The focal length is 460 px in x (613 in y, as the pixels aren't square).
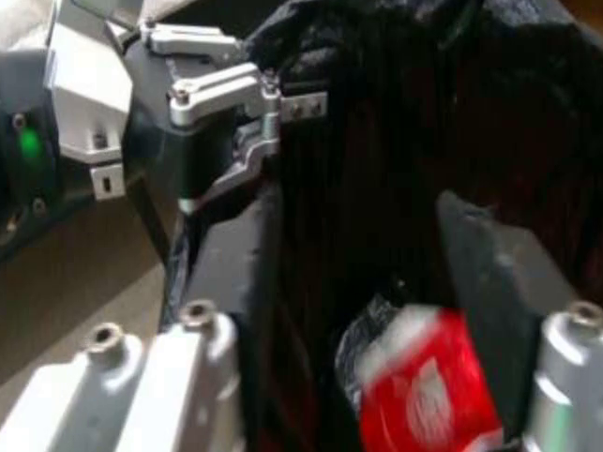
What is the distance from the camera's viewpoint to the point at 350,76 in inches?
10.18

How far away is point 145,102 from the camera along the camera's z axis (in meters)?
0.203

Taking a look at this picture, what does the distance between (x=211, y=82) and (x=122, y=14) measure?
0.042 m

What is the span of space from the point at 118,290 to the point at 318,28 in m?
0.713

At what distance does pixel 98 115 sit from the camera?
0.622 feet

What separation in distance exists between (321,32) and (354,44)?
20 mm

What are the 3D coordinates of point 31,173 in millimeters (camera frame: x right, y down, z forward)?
(-112, -16, 194)

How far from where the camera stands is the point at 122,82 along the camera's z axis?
0.642 ft

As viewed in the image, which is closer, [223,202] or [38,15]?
[223,202]

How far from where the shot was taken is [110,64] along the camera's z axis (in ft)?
0.641

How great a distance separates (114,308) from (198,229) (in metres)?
0.669

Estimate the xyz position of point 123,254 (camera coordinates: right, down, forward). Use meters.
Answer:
(-0.345, 0.042, 0.900)

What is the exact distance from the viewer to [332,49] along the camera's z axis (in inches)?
9.78

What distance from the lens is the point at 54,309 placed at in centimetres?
84.2

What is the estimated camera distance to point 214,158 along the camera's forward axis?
21.1 cm

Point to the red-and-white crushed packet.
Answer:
(424, 413)

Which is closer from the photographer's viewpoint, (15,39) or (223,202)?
(223,202)
